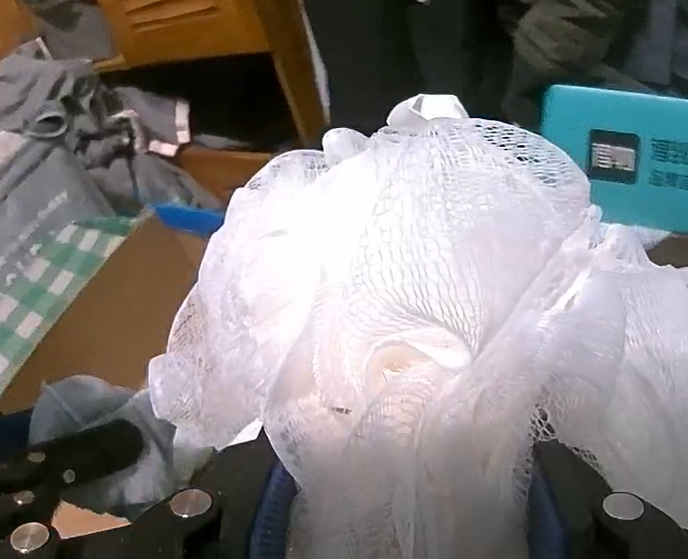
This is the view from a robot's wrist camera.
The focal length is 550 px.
1. Who is nearer to the camera, pixel 45,421 or pixel 461,243?
Closer: pixel 461,243
2. Work out how far pixel 621,336 is from the camera's viewpoint.
Approximately 10.9 centimeters.
3. Of pixel 534,218 and pixel 674,166, which sits deeper in the scene?
Pixel 674,166 is deeper.
4. I want to know how far pixel 427,228 is from the camera.
The camera is 11.5 centimeters from pixel 427,228.
5. Estimate depth: pixel 582,479.
8.4 centimeters.
6. How far from pixel 582,479 is pixel 461,243?
Roughly 5.4 centimeters in a straight line.
